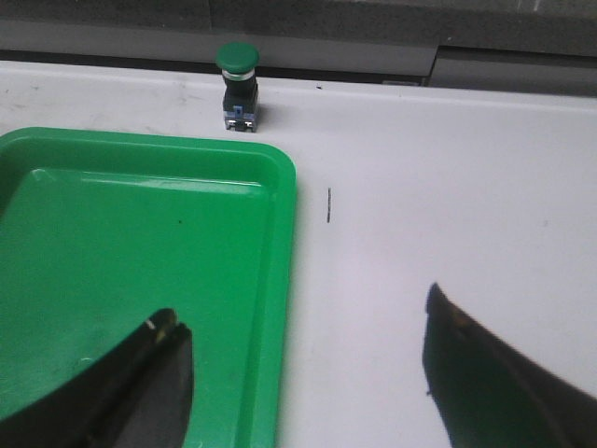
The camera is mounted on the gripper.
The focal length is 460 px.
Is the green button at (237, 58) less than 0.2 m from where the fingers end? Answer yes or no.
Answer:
No.
